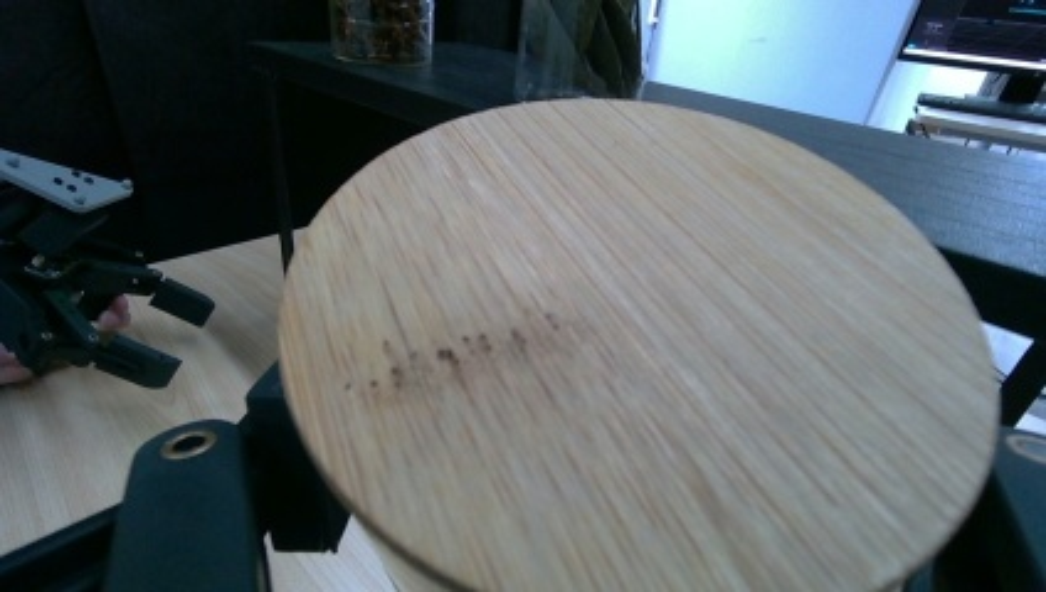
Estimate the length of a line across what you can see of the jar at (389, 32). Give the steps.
True span ≈ 6.0 cm
Opposite edges: (331, 32), (430, 32)
Apparent span = 430 - 331 = 99 px
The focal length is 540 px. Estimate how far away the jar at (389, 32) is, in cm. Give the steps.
Depth = focal length × true span / apparent span = 540 × 6.0 / 99 = 32.7 cm
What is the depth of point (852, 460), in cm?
4.8
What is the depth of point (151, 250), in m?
1.191
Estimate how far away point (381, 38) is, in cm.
32.1
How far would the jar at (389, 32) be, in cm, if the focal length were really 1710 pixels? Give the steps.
Depth = focal length × true span / apparent span = 1710 × 6.0 / 99 = 103.6 cm
